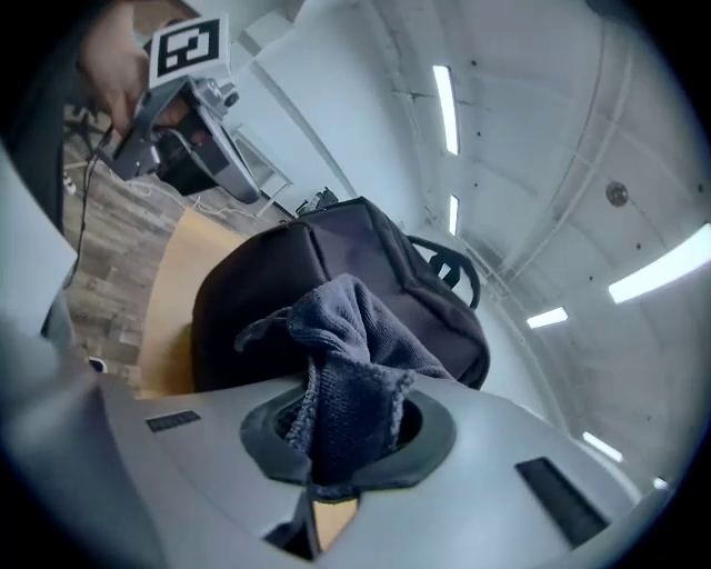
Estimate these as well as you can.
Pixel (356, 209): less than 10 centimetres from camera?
No

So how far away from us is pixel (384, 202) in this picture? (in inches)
About 154.6 inches

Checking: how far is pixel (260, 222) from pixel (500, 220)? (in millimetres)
About 4258 millimetres

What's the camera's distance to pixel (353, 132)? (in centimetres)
About 240.1 centimetres

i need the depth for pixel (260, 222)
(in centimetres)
About 227.3 centimetres

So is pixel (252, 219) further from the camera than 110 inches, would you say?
No

